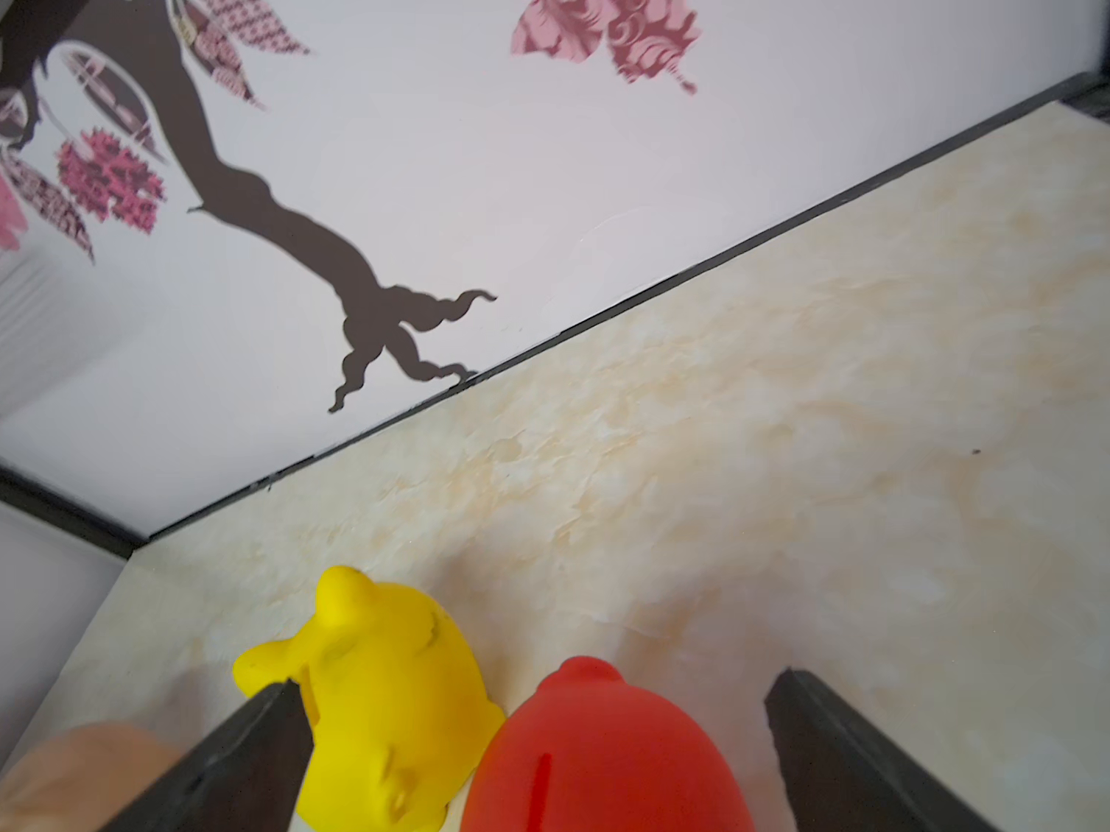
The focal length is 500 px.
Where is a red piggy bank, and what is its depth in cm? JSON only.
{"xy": [607, 773], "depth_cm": 14.8}
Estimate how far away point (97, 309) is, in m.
0.522
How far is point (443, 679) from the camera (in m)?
0.241
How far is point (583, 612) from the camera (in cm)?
29.8
